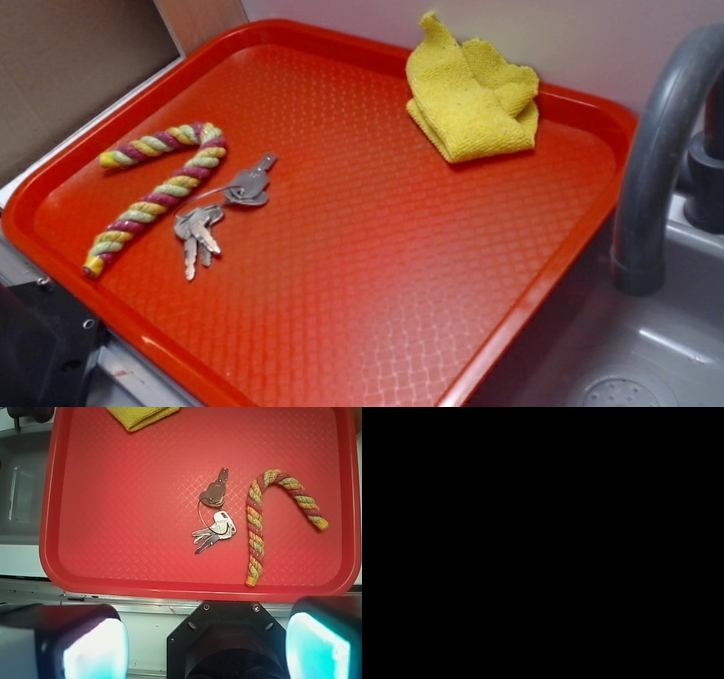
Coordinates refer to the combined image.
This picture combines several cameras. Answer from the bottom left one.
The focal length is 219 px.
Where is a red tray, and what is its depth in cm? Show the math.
Pixel: (131, 509)
Opposite edges: (45, 489), (358, 489)
Apparent size = 358 − 45 = 313 px
Actual size ≈ 41.7 cm
Depth = focal length × actual size ÷ apparent size = 219 × 41.7 ÷ 313 = 29.2 cm
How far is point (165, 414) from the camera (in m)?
0.291
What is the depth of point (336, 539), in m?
0.281
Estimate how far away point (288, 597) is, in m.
0.268
